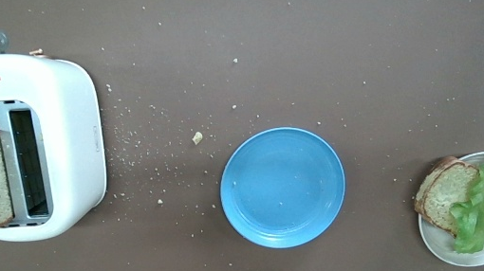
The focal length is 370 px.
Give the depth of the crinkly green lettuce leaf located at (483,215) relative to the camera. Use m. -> 0.573 m
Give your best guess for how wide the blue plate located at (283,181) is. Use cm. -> 19.8 cm
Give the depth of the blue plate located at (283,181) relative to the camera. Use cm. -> 59.6 cm
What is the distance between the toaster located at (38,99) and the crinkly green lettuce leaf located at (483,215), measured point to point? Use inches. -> 25.9 in
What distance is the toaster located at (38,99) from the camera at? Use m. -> 0.410 m
